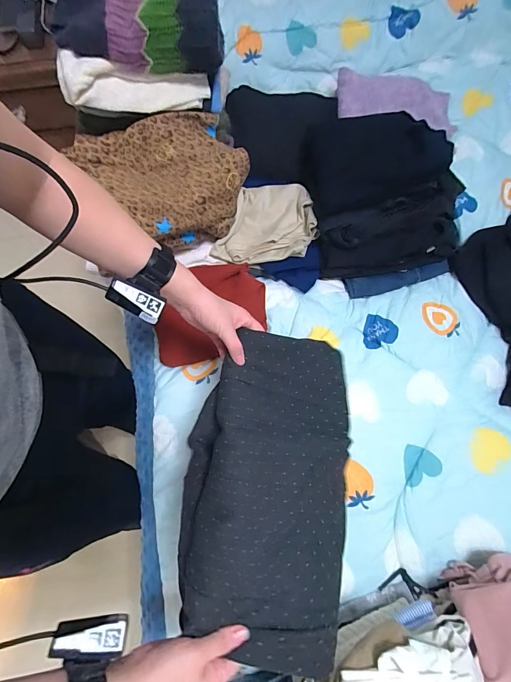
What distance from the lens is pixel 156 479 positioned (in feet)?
2.240

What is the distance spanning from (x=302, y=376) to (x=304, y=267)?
1.165ft

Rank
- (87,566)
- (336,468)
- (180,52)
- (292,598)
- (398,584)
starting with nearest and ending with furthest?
(292,598)
(336,468)
(180,52)
(398,584)
(87,566)

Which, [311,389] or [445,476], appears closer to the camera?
[311,389]

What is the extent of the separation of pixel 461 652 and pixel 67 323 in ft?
2.415

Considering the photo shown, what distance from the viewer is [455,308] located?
0.757 meters

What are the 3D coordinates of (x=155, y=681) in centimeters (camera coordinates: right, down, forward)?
(-9.9, 33.8, 33.8)

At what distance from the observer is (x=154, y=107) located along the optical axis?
2.116 feet

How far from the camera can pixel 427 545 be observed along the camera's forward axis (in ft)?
2.116

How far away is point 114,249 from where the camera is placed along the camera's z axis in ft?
1.282

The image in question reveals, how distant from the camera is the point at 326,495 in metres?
0.455

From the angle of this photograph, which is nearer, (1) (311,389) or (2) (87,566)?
(1) (311,389)

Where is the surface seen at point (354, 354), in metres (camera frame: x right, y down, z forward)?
(0.216, 0.028, 0.744)

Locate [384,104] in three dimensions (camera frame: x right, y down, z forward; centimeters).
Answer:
(31.5, -57.9, 83.4)

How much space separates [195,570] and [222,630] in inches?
2.76

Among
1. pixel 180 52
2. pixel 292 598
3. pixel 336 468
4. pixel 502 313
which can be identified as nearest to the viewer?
pixel 292 598

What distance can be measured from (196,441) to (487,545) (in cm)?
57.8

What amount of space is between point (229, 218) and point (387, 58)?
62.2 cm

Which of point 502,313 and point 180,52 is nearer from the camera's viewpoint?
point 180,52

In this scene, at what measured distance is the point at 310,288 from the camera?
79.3cm

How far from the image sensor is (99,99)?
1.969 feet

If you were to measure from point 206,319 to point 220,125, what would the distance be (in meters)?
0.549

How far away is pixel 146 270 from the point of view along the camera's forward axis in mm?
419
